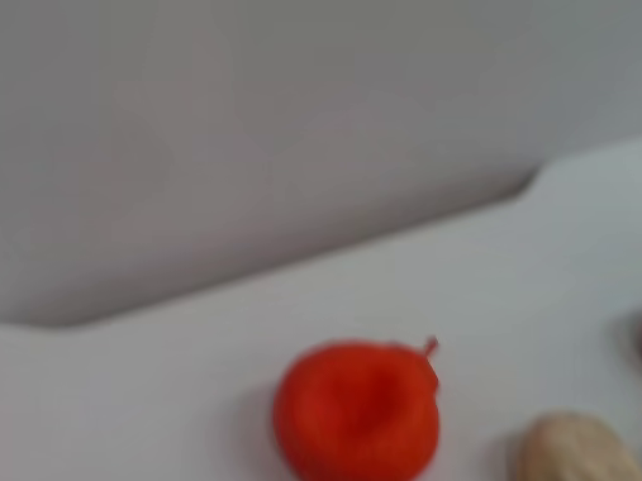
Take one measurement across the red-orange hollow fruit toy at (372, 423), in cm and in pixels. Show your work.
Real span ≈ 7.8 cm
Edge pixels: (274, 425), (438, 422)
Span in the image = √((438 - 274)² + (425 - 422)²) = 164 px
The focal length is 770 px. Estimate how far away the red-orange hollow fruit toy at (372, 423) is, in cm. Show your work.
Distance = focal length × real span / span in the image = 770 × 7.8 / 164 = 36.6 cm
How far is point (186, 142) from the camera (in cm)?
40.2
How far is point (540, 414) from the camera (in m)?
0.429
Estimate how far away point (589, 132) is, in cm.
56.9
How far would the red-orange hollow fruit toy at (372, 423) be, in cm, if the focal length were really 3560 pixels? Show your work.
Distance = focal length × real span / span in the image = 3560 × 7.8 / 164 = 169.3 cm
